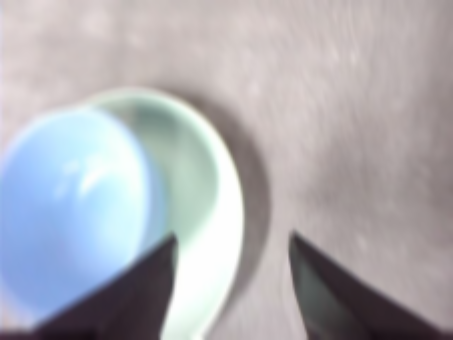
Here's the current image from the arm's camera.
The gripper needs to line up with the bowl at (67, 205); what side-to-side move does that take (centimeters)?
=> left by 13.1
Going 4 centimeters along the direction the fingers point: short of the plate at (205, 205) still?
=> yes
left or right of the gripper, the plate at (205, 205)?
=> left
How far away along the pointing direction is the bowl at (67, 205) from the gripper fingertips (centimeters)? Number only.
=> 12.3
